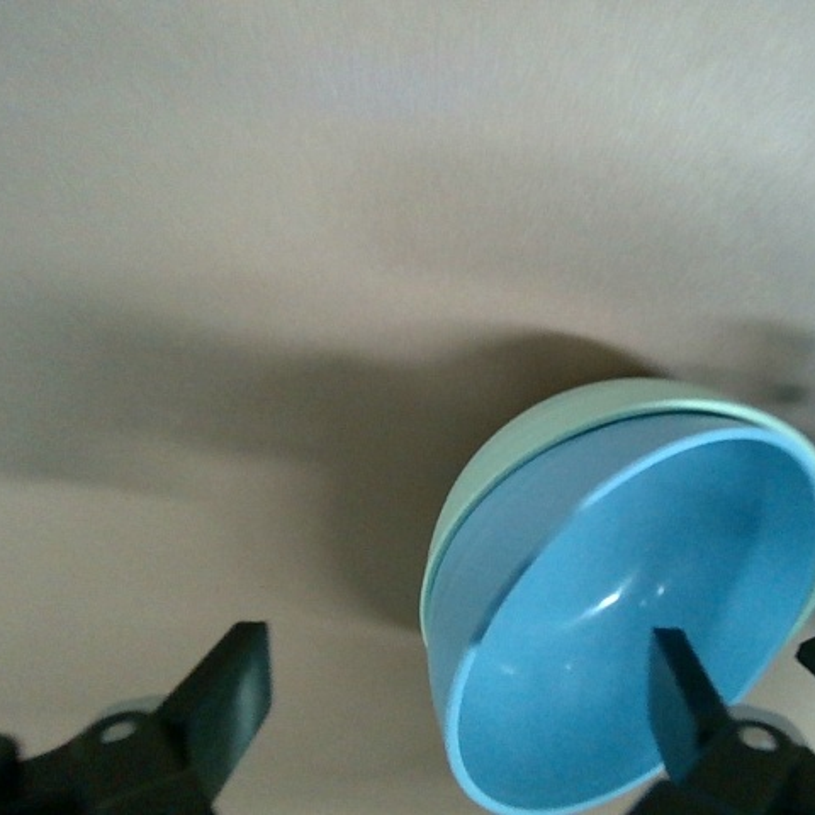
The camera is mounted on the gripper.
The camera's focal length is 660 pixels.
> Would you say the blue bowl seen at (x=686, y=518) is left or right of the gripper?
My answer: right.
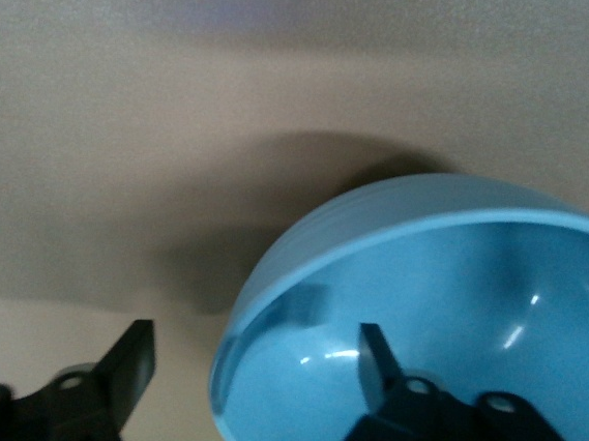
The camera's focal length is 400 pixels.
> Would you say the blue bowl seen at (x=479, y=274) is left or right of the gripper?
My answer: right.
